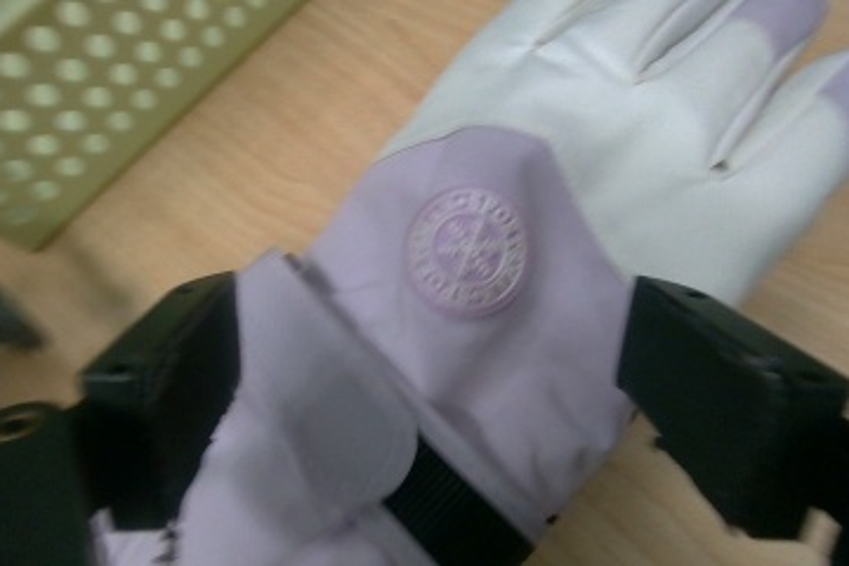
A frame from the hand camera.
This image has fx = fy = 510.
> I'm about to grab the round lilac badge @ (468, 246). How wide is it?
About 3 cm.
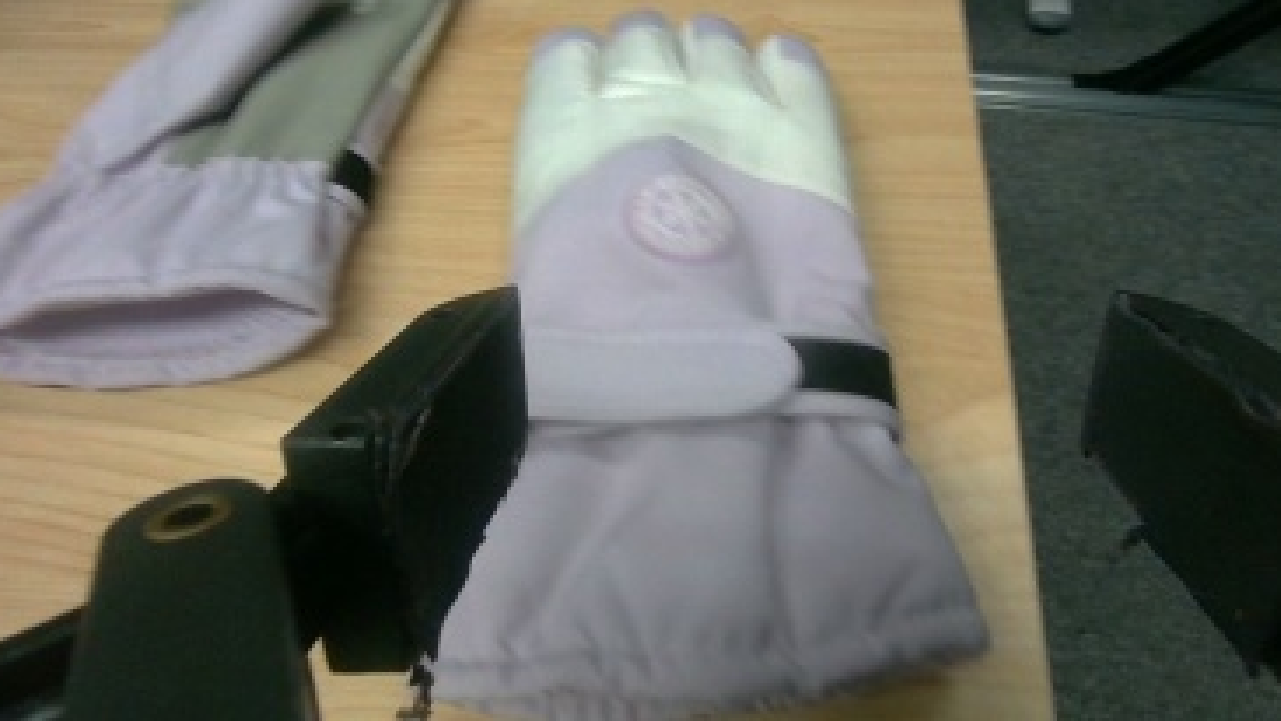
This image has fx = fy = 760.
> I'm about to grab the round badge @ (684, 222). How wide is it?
About 3 cm.
